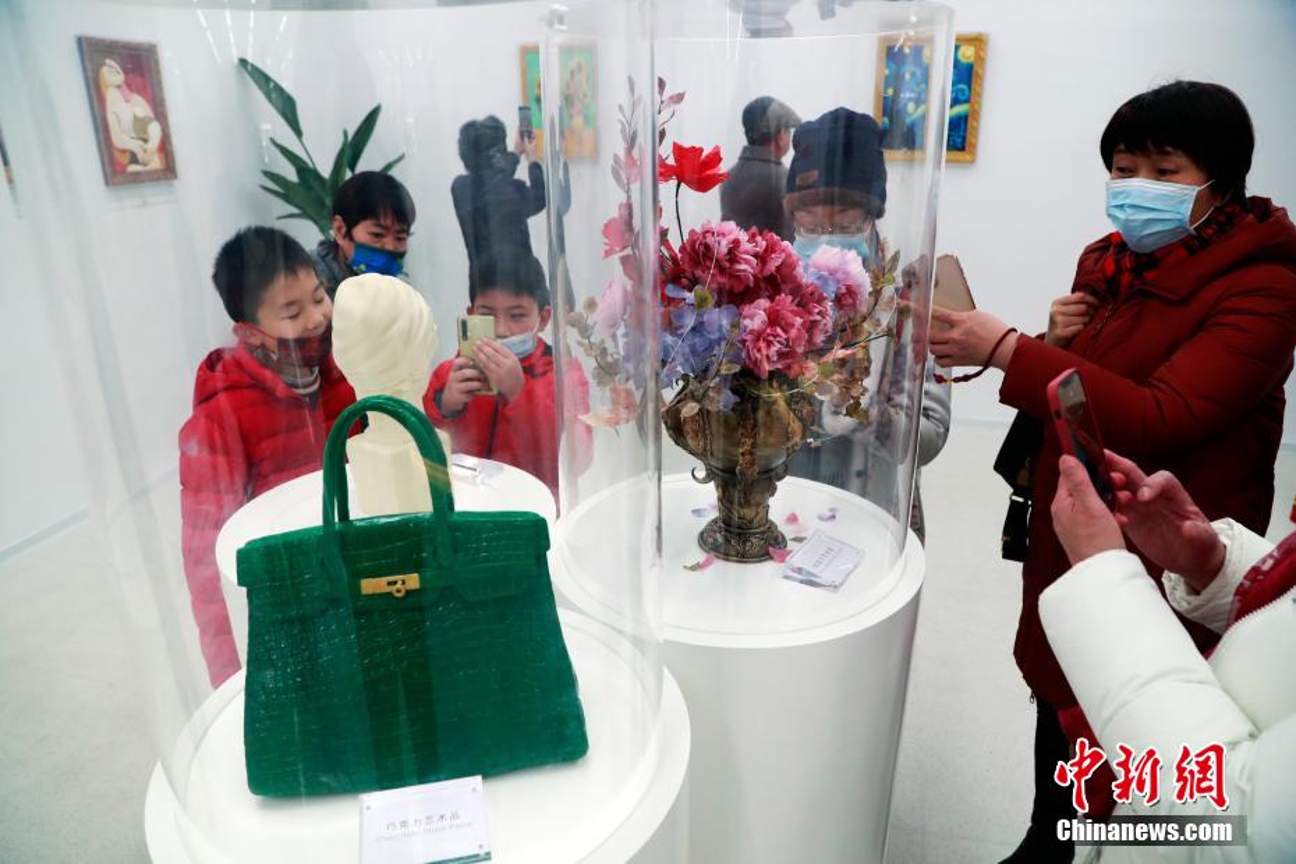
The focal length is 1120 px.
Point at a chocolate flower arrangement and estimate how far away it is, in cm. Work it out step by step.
Location: (728, 303)
Edge pixels: (605, 244), (867, 367)
Apparent span = √((867 - 605)² + (367 - 244)²) = 289 px
Actual span ≈ 41.9 cm
Distance = focal length · actual span / apparent span = 1120 · 41.9 / 289 = 162.4 cm
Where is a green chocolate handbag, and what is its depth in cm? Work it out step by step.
Location: (403, 641)
Edge pixels: (247, 683), (551, 602)
Apparent span = √((551 - 247)² + (683 - 602)²) = 315 px
Actual span ≈ 35.1 cm
Distance = focal length · actual span / apparent span = 1120 · 35.1 / 315 = 124.8 cm
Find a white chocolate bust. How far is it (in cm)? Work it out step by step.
Location: (386, 368)
Edge pixels: (378, 273), (395, 510)
Apparent span = √((395 - 378)² + (510 - 273)²) = 238 px
Actual span ≈ 33.0 cm
Distance = focal length · actual span / apparent span = 1120 · 33.0 / 238 = 155.3 cm
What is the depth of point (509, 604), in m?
1.272
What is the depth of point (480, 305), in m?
1.626
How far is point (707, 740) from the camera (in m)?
1.653
